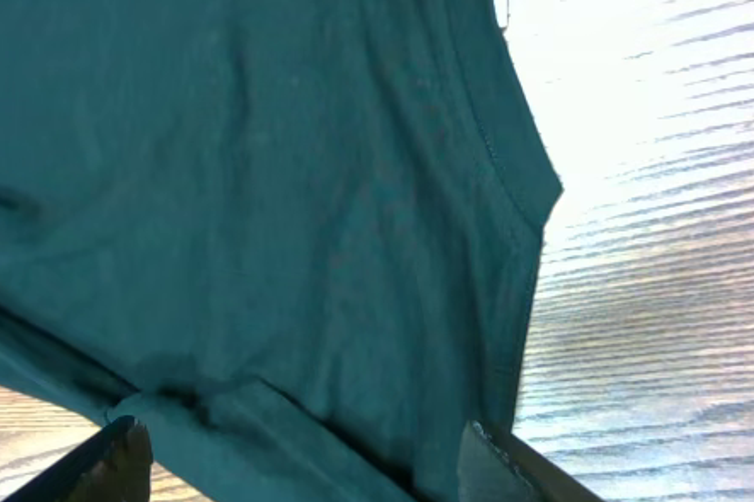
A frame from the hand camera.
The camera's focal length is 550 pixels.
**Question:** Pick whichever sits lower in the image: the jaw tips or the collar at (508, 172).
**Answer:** The jaw tips.

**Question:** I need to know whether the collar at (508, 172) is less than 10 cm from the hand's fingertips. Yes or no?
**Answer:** No.

